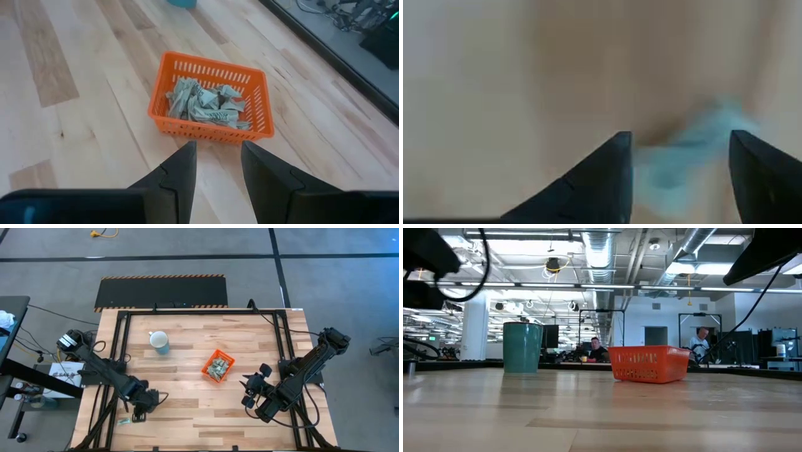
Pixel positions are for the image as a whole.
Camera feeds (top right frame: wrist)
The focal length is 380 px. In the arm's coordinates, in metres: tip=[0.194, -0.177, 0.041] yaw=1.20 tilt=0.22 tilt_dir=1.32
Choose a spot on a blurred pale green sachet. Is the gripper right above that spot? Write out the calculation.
Blurred pale green sachet: pixel (684, 174)
Where the gripper would land: (648, 89)
Error right in the image ~ 0.018 m
Error up in the image ~ -0.046 m
Image right, in the arm's axes = (cos(yaw), sin(yaw)) = (cos(1.20), sin(1.20)) = (0.362, 0.932)
Image up, in the arm's axes = (-sin(yaw), cos(yaw)) = (-0.932, 0.362)
Move = error right * image right + error up * image up = 0.018 * (0.362, 0.932) + (-0.046) * (-0.932, 0.362) = (0.049, 0.000) m
New position = tip + move = (0.194, -0.177) + (0.049, 0.000) = (0.243, -0.177) m
Length of the move = sqrt(0.049**2 + 0.000**2) = 0.049 m
Lined up (within 0.02 m)? 0.049 >= 0.02, so no
